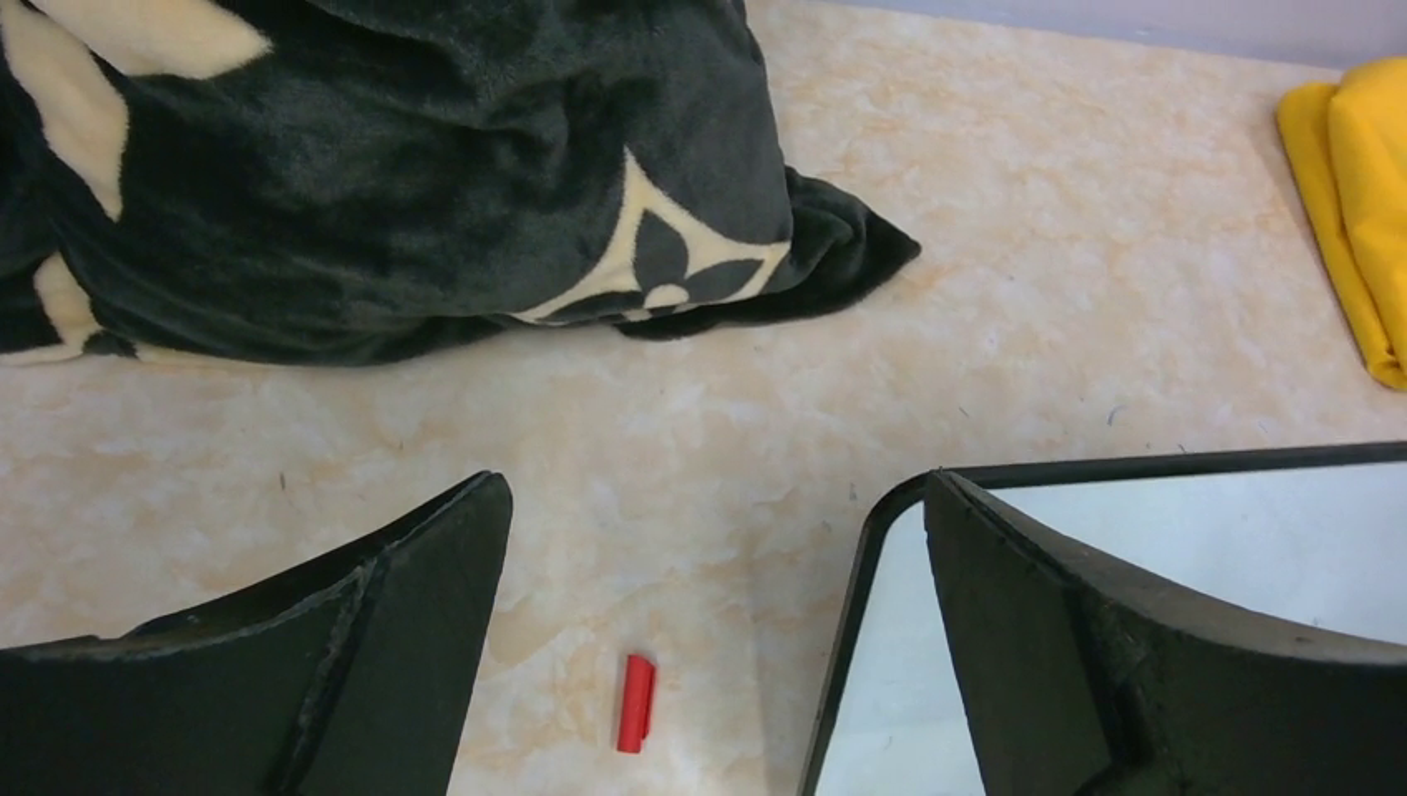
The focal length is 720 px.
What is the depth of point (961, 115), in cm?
52.9
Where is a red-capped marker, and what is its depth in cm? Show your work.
Pixel: (637, 700)
Endpoints: (631, 753), (642, 658)
Size in pixels = √((642 - 631)² + (753 - 658)²) = 96 px
Real size ≈ 4.1 cm
Depth = focal length · real size / size in pixels = 720 · 4.1 / 96 = 30.7 cm
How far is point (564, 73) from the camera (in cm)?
25.6
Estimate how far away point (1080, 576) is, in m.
0.096
